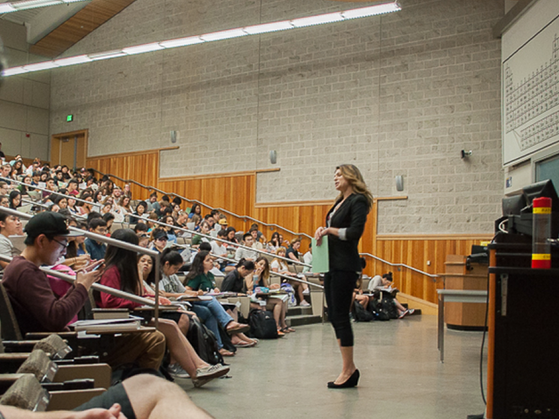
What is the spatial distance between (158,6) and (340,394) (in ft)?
42.7

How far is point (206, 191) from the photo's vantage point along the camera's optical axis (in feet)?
46.0

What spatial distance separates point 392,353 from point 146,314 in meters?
2.62

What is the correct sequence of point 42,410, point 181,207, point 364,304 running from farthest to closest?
point 181,207, point 364,304, point 42,410

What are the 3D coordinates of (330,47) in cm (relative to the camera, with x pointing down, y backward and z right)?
(-332, -1254, 104)

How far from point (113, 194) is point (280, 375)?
891cm

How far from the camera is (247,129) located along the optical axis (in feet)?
44.0

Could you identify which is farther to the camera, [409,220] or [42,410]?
[409,220]

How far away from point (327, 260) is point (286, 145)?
371 inches

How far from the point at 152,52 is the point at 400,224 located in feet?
24.5

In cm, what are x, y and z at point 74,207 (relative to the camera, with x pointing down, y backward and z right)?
(-4, -1009, -343)

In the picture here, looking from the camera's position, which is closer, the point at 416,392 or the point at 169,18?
the point at 416,392

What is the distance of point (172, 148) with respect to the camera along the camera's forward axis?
570 inches

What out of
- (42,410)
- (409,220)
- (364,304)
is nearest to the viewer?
(42,410)

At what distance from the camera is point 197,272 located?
258 inches

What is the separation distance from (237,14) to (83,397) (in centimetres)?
1274

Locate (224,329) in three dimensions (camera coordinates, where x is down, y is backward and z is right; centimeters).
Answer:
(110, -555, -50)

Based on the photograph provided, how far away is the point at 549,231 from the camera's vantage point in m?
2.43

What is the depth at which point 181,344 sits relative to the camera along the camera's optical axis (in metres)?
3.80

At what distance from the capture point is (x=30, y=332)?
9.42ft

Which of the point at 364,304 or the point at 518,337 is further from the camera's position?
the point at 364,304

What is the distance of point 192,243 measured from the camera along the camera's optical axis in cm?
961

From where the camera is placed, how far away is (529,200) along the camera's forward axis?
112 inches
